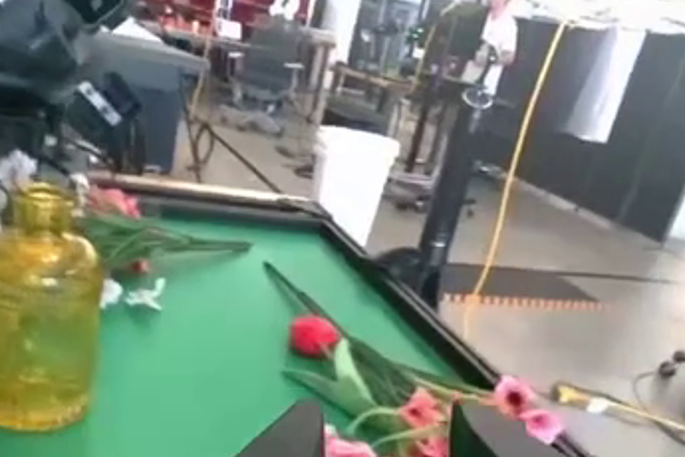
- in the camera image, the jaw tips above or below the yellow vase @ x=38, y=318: below
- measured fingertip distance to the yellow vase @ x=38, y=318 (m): 0.266
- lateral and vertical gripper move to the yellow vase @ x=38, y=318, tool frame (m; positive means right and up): (-0.157, -0.055)
